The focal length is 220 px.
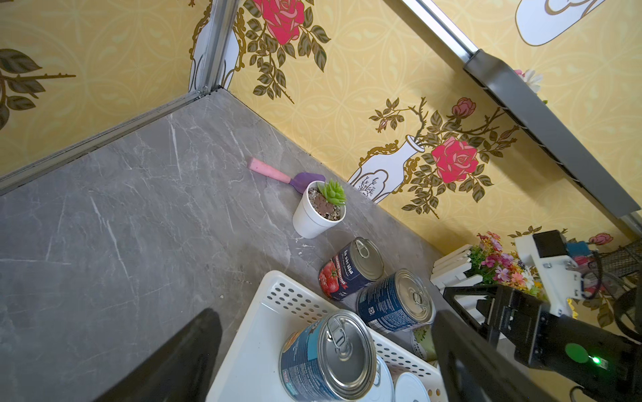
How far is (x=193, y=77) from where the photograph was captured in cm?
56.6

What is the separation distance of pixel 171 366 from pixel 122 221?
341mm

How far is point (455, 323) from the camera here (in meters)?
0.083

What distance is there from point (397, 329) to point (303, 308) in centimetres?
18.3

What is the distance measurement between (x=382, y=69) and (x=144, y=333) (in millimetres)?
604

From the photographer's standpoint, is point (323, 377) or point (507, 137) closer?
point (323, 377)

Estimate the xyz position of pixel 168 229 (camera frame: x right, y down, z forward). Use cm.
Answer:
(-23.4, 5.0, 34.0)

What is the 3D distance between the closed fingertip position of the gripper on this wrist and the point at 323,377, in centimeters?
19.5

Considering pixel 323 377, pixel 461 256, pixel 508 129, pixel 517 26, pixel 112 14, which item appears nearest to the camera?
pixel 323 377

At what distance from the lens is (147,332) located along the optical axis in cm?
26.6

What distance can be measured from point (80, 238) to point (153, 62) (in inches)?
12.74

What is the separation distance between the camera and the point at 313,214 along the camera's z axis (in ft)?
1.346

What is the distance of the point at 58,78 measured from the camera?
0.300 metres

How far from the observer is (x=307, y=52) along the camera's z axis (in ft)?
1.736

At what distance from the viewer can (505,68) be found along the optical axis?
0.342 m

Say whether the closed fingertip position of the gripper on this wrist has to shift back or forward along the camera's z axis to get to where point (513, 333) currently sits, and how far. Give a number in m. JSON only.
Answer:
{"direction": "forward", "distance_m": 0.147}

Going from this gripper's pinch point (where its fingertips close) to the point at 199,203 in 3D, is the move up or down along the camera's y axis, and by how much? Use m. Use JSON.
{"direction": "up", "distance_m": 0.037}

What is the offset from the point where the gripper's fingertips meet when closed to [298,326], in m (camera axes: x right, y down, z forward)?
(-0.039, 0.148, 0.267)

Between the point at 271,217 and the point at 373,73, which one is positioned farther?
the point at 373,73

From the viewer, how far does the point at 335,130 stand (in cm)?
62.3

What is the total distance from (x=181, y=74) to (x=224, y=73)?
0.115m

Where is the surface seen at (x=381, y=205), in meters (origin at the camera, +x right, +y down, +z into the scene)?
(0.194, 0.034, 0.737)

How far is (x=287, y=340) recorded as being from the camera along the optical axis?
0.340 metres

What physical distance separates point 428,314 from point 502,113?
0.450m

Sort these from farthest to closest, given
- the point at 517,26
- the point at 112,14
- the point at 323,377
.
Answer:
the point at 517,26
the point at 112,14
the point at 323,377

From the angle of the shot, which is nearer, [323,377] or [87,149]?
[323,377]

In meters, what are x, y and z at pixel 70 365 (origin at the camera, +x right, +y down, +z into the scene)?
(-0.251, 0.159, 0.223)
